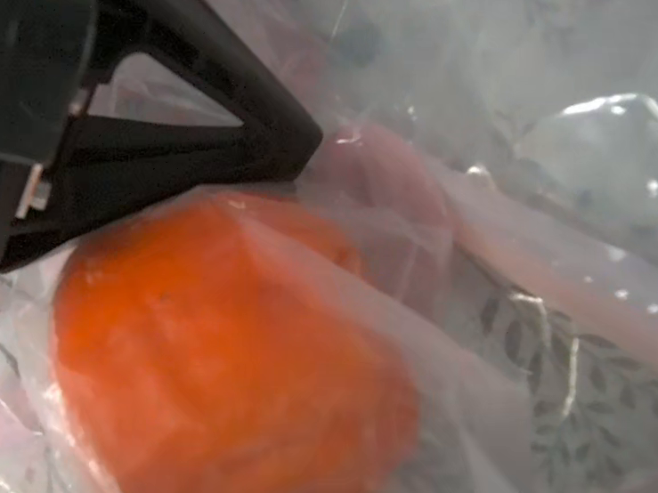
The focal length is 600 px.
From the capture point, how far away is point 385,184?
0.161 m

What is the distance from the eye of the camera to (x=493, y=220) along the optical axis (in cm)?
15.7

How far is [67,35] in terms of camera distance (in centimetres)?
6.5

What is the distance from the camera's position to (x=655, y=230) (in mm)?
155

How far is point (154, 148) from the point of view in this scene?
0.400 feet

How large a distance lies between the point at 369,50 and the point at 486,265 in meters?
0.062

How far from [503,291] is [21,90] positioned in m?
0.121

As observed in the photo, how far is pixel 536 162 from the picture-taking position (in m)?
0.160

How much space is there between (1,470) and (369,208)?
124 mm

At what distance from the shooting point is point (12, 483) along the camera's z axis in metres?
0.155

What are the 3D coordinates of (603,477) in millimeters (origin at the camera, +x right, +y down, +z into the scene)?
(58, 47, 145)

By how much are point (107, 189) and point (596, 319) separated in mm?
113

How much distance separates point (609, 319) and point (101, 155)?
0.388 ft

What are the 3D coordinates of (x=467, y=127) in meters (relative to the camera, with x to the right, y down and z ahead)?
(0.033, -0.028, 0.164)

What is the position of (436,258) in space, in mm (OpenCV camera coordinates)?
(25, 3, 155)

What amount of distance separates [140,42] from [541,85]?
10.5 cm

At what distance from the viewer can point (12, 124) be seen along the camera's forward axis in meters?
0.067

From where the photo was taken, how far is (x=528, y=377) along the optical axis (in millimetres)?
151
